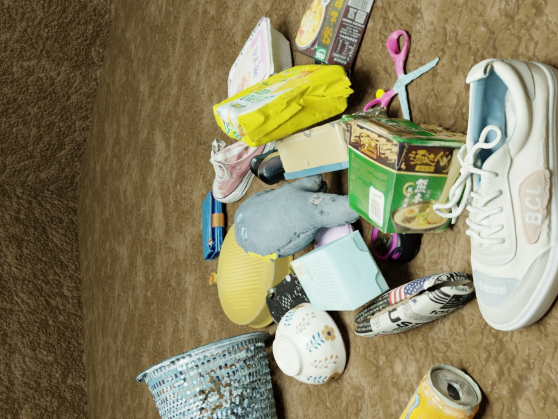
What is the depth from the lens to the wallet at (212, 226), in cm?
120.5
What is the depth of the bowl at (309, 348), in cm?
77.6
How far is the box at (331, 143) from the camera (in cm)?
74.4
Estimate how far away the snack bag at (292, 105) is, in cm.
80.6
